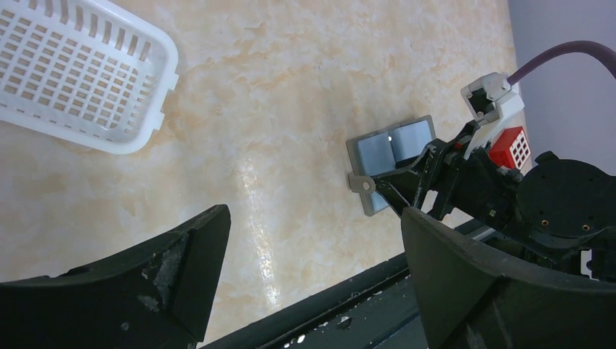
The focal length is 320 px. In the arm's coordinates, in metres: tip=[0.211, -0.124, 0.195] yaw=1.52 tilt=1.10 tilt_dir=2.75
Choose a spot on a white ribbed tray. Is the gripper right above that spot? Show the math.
White ribbed tray: pixel (88, 59)
Spot straight below the gripper: (207, 215)
Gap right in the picture ≈ -0.103 m
Gap up in the picture ≈ 0.124 m
Picture right, in the arm's axes = (cos(yaw), sin(yaw)) = (cos(1.52), sin(1.52)) = (0.051, 0.999)
Picture up, in the arm's axes = (-sin(yaw), cos(yaw)) = (-0.999, 0.051)
Move = gap right × picture right + gap up × picture up = -0.103 × (0.051, 0.999) + 0.124 × (-0.999, 0.051) = (-0.129, -0.097) m
Target = tip + move = (0.211, -0.124) + (-0.129, -0.097) = (0.082, -0.221) m
Distance to move = √((-0.129)² + (-0.097)²) = 0.161 m
Lined up (within 0.02 m)? 0.161 ≥ 0.02, so no
